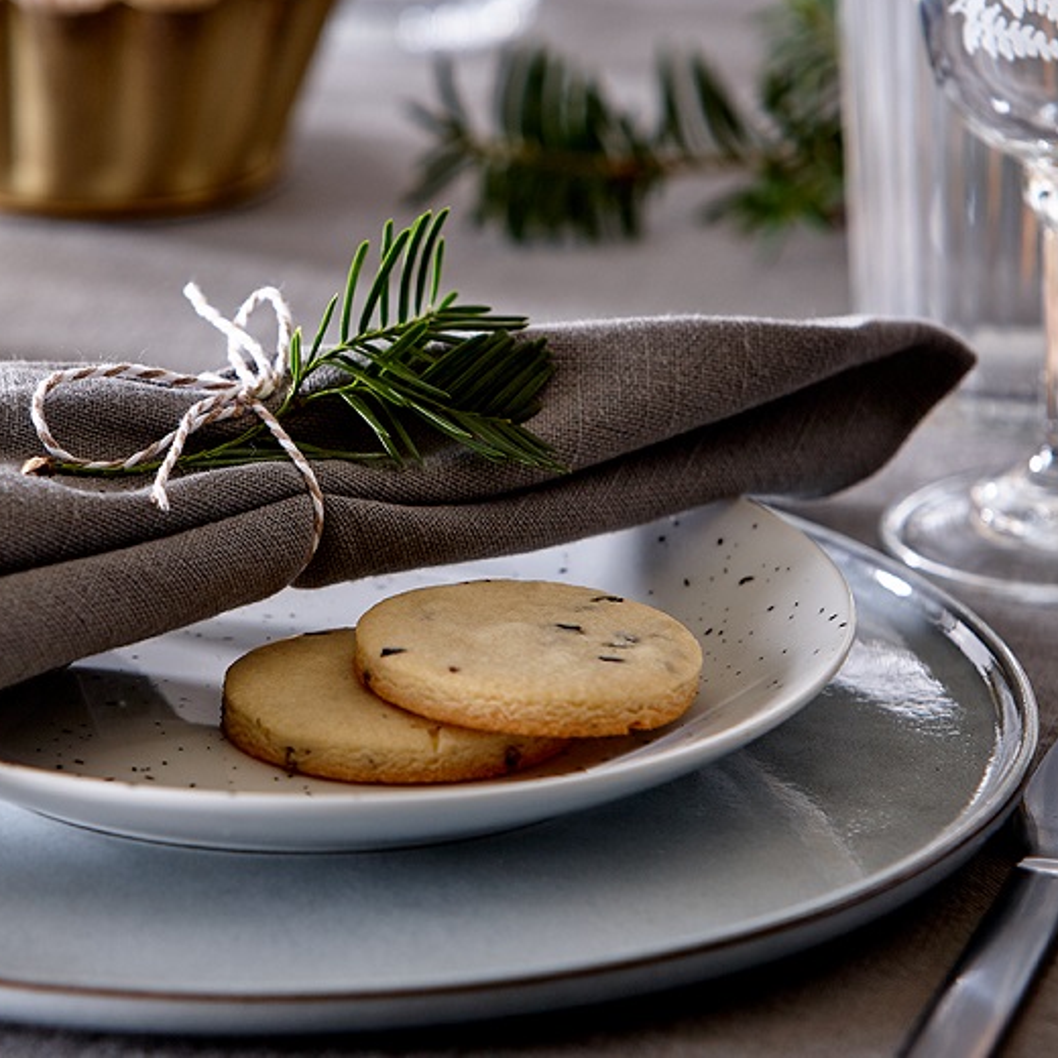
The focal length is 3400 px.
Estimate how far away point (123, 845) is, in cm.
54.7
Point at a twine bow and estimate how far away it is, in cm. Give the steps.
Position in the image: (216, 403)
Edge pixels: (25, 464), (287, 375)
Size in pixels = √((287 − 25)² + (464 − 375)²) = 277 px
Physical size ≈ 5.0 cm
Distance from the camera = focal length × physical size ÷ size in pixels = 3400 × 5.0 ÷ 277 = 61.4 cm
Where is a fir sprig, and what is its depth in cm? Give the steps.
Position in the image: (397, 373)
Edge pixels: (43, 462), (544, 340)
Size in pixels = √((544 − 43)² + (462 − 340)²) = 516 px
Physical size ≈ 9.5 cm
Distance from the camera = focal length × physical size ÷ size in pixels = 3400 × 9.5 ÷ 516 = 62.6 cm
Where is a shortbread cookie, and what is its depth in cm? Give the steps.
Position in the image: (527, 658)
Edge pixels: (357, 645), (698, 670)
Size in pixels = √((698 − 357)² + (670 − 645)²) = 342 px
Physical size ≈ 5.5 cm
Distance from the camera = focal length × physical size ÷ size in pixels = 3400 × 5.5 ÷ 342 = 54.7 cm
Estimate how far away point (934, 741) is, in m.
0.58
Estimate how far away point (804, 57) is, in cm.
89.6
